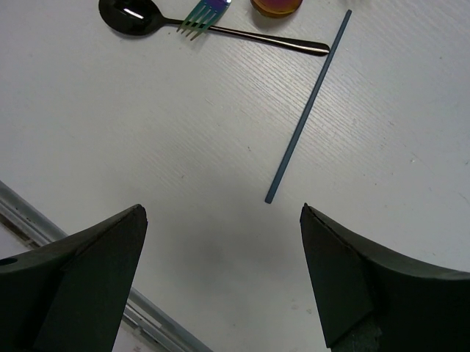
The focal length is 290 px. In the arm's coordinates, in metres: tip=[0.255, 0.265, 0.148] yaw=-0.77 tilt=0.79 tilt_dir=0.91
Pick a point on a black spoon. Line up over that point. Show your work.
Black spoon: at (133, 17)
Spot straight below the gripper: (244, 183)
Error right in the picture ≈ -0.101 m
Error up in the picture ≈ 0.150 m
Picture right, in the arm's axes = (cos(yaw), sin(yaw)) = (cos(-0.77), sin(-0.77)) = (0.718, -0.696)
Picture up, in the arm's axes = (-sin(yaw), cos(yaw)) = (0.696, 0.718)
Move = error right × picture right + error up × picture up = -0.101 × (0.718, -0.696) + 0.150 × (0.696, 0.718) = (0.032, 0.178) m
Target = tip + move = (0.255, 0.265) + (0.032, 0.178) = (0.287, 0.443) m
Distance to move = √(0.032² + 0.178²) = 0.181 m
Lined up to begin with (within 0.02 m)? 0.181 ≥ 0.02, so no
